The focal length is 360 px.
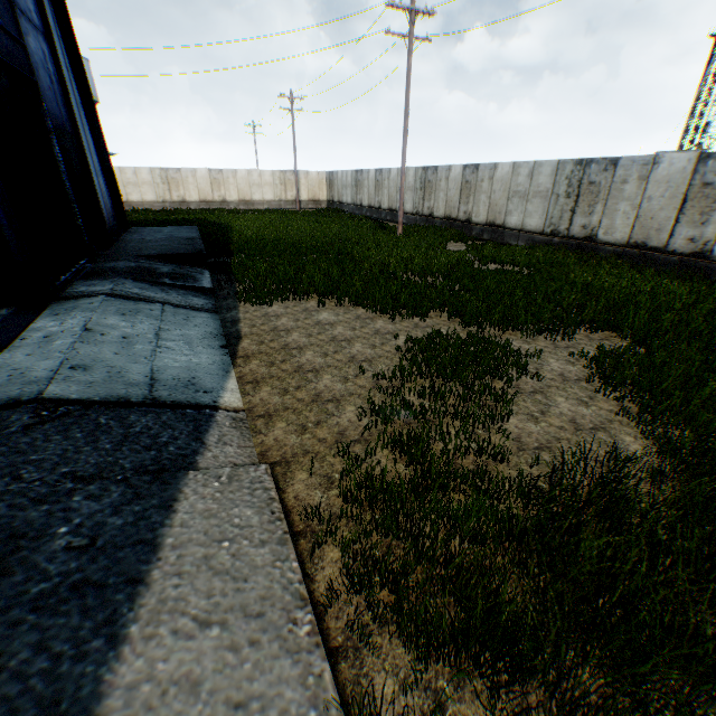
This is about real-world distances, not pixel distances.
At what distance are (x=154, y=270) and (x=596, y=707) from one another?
11989 mm

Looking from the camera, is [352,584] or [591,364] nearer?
[352,584]

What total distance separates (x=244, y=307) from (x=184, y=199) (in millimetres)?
32103

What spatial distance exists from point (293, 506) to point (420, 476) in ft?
4.28

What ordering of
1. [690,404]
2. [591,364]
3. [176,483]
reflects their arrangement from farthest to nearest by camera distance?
[591,364] → [690,404] → [176,483]

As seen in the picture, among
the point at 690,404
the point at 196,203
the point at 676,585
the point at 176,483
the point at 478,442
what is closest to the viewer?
the point at 676,585

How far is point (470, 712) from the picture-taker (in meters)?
2.21

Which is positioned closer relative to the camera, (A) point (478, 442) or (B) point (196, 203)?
(A) point (478, 442)

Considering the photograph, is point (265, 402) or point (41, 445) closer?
point (41, 445)

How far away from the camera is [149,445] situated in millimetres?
3854

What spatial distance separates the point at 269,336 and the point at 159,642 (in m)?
5.75

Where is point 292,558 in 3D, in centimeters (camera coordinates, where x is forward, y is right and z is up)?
(289, -53, -162)

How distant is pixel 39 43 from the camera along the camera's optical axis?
10336 mm

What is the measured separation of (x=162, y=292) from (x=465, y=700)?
9439 mm

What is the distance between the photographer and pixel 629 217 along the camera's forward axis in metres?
12.8

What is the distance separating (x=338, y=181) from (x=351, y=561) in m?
38.3

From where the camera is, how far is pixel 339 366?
6281mm

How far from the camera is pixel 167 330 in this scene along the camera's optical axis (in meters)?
6.82

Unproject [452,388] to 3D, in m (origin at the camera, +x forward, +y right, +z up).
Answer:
(5.31, 1.40, -0.46)

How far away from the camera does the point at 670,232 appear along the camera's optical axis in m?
11.7

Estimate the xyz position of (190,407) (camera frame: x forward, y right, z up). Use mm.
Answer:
(4727, -2208, -657)

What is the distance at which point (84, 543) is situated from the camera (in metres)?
2.64

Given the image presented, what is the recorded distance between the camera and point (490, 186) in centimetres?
1828
